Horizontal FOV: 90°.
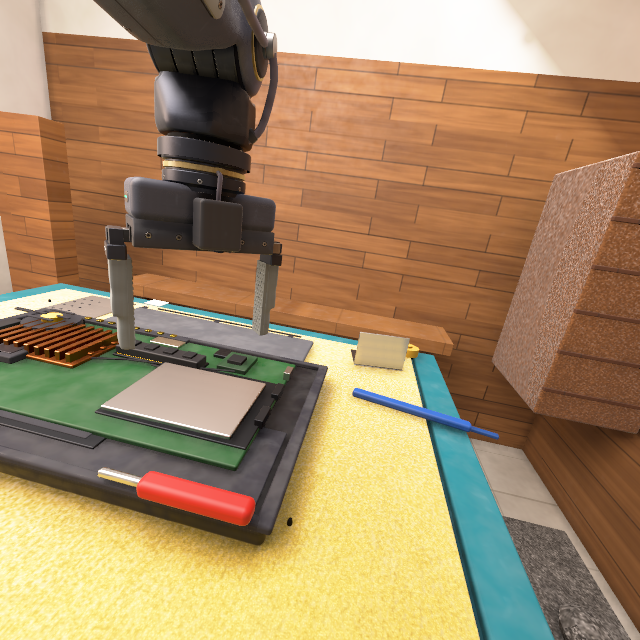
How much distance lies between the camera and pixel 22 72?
1.629m

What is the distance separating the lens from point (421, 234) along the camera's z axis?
1.645 meters

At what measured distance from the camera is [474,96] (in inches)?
56.72

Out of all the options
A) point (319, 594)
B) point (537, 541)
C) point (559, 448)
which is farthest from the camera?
point (559, 448)

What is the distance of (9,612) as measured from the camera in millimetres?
272

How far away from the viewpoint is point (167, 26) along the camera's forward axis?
0.159 metres

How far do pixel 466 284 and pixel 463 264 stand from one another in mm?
108

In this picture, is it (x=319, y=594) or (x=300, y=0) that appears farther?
(x=300, y=0)

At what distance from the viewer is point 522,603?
0.341 m

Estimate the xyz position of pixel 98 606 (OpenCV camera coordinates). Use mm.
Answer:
(-198, 256, 285)

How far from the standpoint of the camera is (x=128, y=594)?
0.296 meters

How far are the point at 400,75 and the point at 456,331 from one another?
128.3cm

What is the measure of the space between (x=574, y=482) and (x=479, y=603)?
1537 mm

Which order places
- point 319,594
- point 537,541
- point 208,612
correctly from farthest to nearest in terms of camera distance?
point 537,541, point 319,594, point 208,612

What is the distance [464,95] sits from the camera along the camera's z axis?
56.93 inches

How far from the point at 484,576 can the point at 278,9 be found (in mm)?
2092

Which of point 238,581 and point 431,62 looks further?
point 431,62

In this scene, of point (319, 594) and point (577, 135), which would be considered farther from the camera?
point (577, 135)

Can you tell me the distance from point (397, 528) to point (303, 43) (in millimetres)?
1916

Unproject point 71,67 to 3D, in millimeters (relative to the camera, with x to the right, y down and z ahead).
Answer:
(-1333, -1355, 1707)

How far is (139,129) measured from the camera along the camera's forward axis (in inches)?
68.44

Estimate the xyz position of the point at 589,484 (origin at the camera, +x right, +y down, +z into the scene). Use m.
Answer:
(1.146, 0.699, 1.352)

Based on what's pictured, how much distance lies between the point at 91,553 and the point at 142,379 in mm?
258
